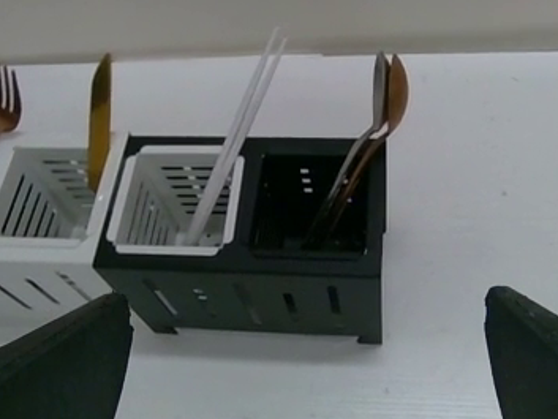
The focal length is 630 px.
In three-dimensional space, how far apart are the spot at x=173, y=223 and the spot at x=195, y=182 in cm? As the crow flies, the spot at x=173, y=223 to the spot at x=195, y=182 is 6.2 cm.
From this vantage point, how far off is the spot at x=283, y=10 in cm? In camera coordinates, the spot at x=283, y=10 has a depth of 62.1 cm.
Compute the depth of the spot at x=261, y=18 in camera coordinates. Give it in cm. The spot at x=261, y=18 has a depth from the camera of 63.1 cm.
The spot at x=173, y=223 vs the spot at x=87, y=15: is the first one farther from the camera? (Y/N) N
So how far away from us is the spot at x=433, y=234 in this picture in cm? The camera is separated from the spot at x=433, y=234 by 52.9 cm.
How long would a straight line from the spot at x=433, y=234 to the spot at x=261, y=18 be in cm? The spot at x=261, y=18 lies at a distance from the spot at x=433, y=234 of about 28.0 cm.
What depth would a depth sensor at the camera report for the spot at x=195, y=182 in cm? The spot at x=195, y=182 is at a depth of 48.0 cm.
What's the depth to the spot at x=228, y=340 in cm? From the lens, the spot at x=228, y=340 is about 50.8 cm away.
